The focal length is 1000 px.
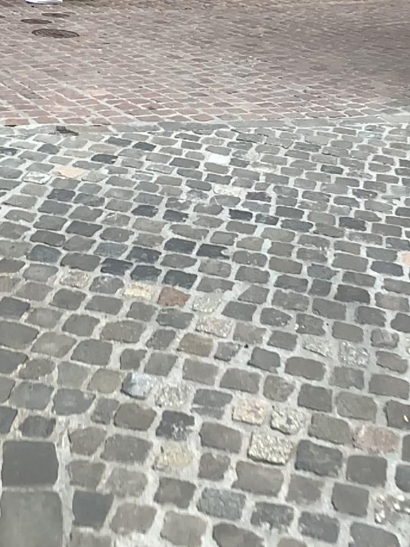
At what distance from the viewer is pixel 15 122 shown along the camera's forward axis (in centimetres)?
400

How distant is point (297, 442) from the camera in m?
2.28

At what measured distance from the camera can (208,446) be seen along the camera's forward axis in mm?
2240

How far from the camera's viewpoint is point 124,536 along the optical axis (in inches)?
77.7

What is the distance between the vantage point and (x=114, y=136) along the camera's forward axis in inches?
156

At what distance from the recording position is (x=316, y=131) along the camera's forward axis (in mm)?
4226

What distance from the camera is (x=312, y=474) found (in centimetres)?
218

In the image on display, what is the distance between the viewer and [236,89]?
471 centimetres

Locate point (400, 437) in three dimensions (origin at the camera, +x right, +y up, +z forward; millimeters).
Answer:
(445, -368, 2321)

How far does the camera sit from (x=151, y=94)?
14.9 ft
